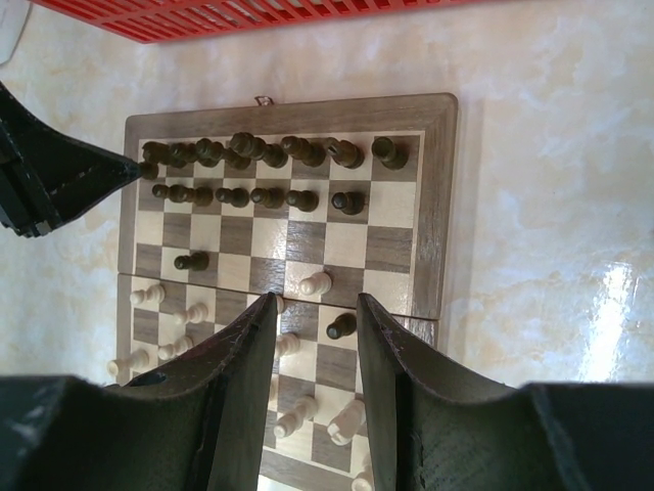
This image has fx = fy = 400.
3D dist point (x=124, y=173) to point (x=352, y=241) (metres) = 0.187
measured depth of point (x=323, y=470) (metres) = 0.291
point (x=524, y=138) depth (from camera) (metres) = 0.255
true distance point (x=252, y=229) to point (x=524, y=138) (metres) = 0.199
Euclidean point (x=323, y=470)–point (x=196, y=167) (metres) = 0.255
